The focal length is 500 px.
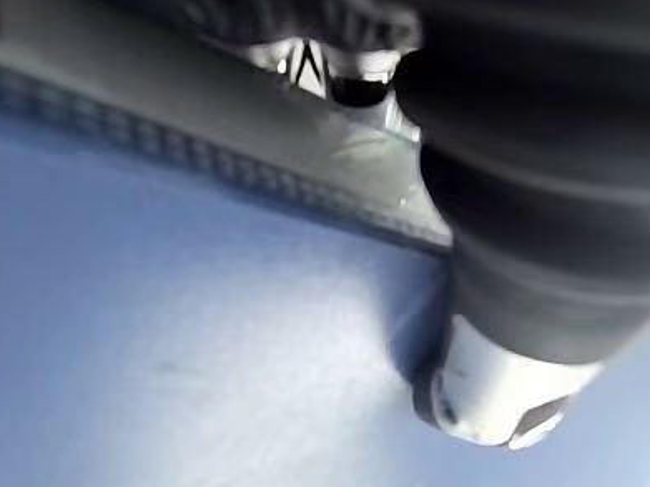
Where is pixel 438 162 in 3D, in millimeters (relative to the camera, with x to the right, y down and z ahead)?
(15, -11, 70)

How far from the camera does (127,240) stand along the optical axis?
0.209 ft

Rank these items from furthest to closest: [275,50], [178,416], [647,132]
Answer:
[275,50] → [178,416] → [647,132]

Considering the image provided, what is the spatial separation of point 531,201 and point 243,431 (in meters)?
0.06

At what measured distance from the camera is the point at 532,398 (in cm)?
8.2

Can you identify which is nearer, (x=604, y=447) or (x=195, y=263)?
(x=195, y=263)

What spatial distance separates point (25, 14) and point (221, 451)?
0.07m

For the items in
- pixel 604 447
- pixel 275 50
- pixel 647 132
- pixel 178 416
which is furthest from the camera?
pixel 604 447

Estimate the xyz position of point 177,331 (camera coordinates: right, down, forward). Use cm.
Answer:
(-2.1, 1.3, 7.0)

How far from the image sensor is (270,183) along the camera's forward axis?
7.2cm

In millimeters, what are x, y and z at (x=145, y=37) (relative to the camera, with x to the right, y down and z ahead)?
(-28, -32, 84)

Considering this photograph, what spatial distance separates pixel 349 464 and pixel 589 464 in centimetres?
9.5

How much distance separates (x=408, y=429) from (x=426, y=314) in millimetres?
28

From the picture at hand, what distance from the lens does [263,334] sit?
0.250 ft

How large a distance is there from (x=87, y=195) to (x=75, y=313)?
0.051 ft

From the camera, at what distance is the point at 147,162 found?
62 mm

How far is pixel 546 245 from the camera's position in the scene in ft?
0.20

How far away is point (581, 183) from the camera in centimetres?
5.6

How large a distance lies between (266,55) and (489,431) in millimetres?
82

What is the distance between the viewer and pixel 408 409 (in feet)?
0.32

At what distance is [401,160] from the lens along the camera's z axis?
0.364 ft

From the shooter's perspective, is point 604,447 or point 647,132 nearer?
point 647,132

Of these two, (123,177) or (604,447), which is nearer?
(123,177)
